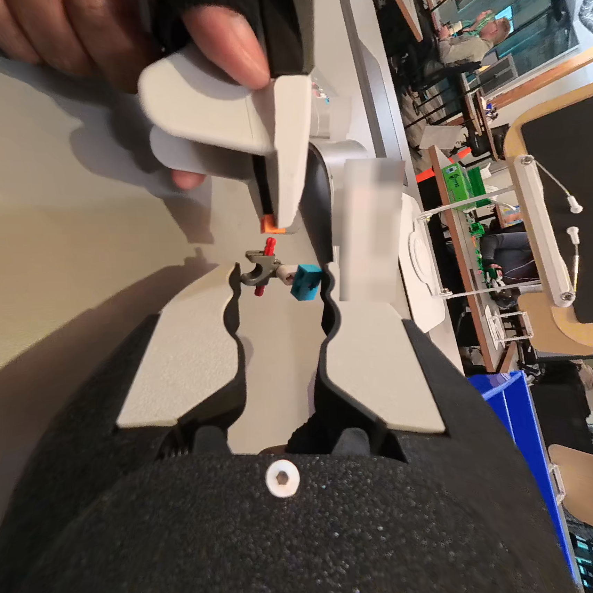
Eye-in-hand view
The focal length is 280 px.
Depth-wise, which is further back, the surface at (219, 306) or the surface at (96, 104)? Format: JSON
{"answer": "surface at (96, 104)"}
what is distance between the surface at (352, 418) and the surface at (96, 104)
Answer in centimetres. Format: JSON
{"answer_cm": 18.4}
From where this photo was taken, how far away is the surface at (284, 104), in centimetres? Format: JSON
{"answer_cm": 9.7}
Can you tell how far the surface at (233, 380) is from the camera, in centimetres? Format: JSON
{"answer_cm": 7.2}
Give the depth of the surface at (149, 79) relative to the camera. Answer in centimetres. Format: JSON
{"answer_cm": 8.7}
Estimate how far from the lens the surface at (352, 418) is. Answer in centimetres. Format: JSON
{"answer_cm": 7.0}
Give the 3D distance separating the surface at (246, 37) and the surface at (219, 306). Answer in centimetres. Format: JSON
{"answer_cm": 8.7}
